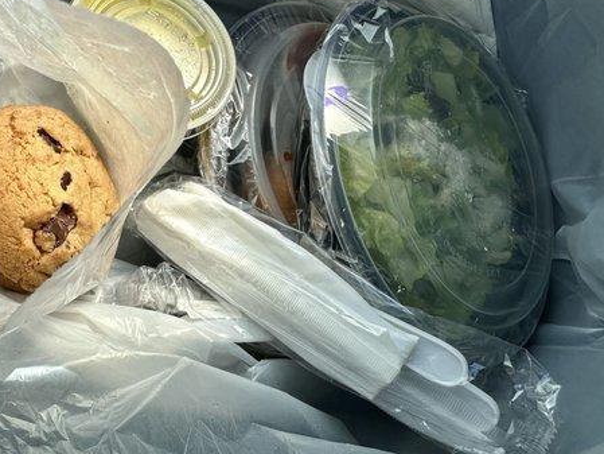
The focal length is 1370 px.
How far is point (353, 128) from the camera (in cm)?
61.0
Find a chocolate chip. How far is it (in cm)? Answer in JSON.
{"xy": [55, 229], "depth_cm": 56.4}
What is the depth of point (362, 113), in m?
0.614
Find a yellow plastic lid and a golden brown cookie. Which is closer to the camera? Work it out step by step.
Yellow plastic lid: pixel (172, 33), depth ~ 65.8 cm
Golden brown cookie: pixel (35, 191), depth ~ 55.6 cm
Compare the depths: 55.6 < 65.8
Answer: golden brown cookie
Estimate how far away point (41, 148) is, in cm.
56.5
